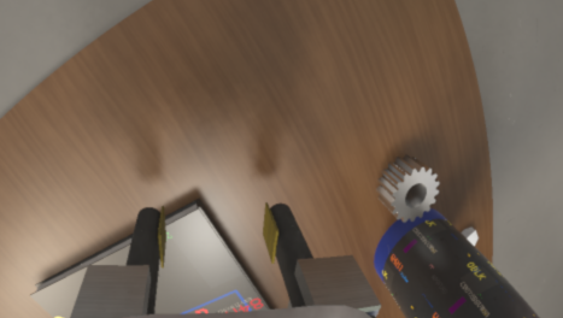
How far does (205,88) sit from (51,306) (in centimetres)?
17.6

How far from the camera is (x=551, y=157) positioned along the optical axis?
26.3cm

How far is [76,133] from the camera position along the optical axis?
0.507ft

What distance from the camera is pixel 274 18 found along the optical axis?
0.162 m

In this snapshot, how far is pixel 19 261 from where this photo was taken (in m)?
0.170

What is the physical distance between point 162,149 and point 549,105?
12.22 inches

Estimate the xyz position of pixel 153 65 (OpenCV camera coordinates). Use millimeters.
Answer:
(-60, -47, 154)

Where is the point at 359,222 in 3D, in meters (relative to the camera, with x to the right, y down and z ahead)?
(0.053, 0.040, 0.221)

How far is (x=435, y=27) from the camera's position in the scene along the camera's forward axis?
18.5 cm

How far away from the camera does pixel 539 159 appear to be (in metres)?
0.258

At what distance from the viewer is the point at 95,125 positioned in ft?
0.513

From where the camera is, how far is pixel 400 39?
182 millimetres
